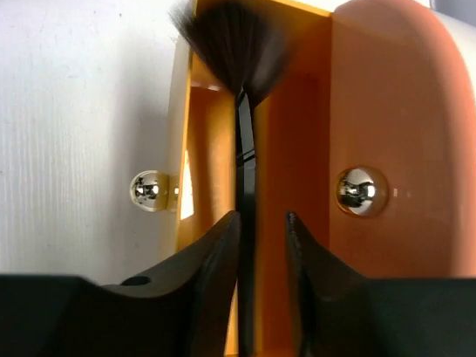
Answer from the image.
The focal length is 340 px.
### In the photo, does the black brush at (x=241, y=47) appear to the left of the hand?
yes

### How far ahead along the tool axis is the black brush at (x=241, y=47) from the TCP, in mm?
91

